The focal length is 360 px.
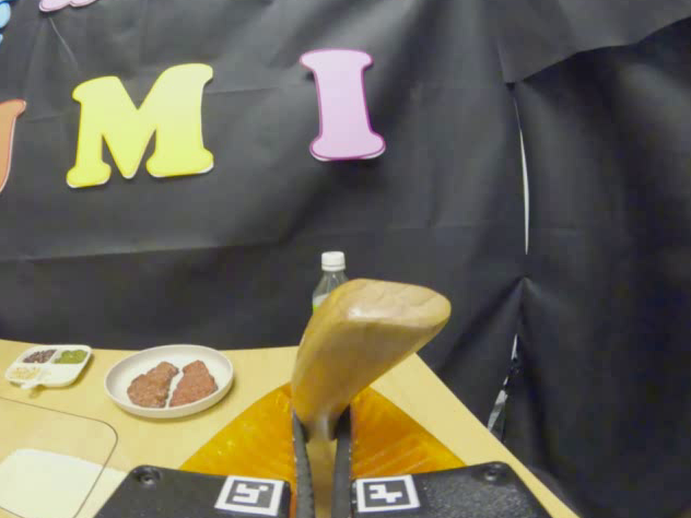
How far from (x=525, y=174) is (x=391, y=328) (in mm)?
873

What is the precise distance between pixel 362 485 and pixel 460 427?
34.6 centimetres

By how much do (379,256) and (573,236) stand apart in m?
0.458

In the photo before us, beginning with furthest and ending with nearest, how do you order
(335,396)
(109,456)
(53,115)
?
1. (53,115)
2. (109,456)
3. (335,396)

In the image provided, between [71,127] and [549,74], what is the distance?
3.742 ft

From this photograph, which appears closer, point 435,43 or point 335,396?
point 335,396

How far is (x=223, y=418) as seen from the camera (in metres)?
0.392

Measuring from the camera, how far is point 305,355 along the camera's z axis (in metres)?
0.102

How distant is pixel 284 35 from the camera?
2.238 feet

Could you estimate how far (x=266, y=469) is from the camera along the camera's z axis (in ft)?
0.261

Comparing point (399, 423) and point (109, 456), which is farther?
point (109, 456)

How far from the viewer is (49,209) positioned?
1.897 ft

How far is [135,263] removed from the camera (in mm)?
665

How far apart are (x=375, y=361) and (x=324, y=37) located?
0.886 m

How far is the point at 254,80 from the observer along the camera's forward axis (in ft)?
2.250

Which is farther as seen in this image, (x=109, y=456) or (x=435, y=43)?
(x=435, y=43)

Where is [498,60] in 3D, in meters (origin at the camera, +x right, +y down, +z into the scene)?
(0.431, -0.597, 0.738)

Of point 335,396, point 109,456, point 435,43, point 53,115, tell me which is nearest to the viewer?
point 335,396

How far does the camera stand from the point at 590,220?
62.0 centimetres

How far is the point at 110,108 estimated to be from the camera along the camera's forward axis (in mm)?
607

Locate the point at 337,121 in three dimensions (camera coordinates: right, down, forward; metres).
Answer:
(-0.013, -0.340, 0.714)

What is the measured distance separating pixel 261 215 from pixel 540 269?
2.230 ft

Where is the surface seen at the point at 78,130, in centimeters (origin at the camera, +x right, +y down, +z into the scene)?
(-61.7, -33.8, 58.5)
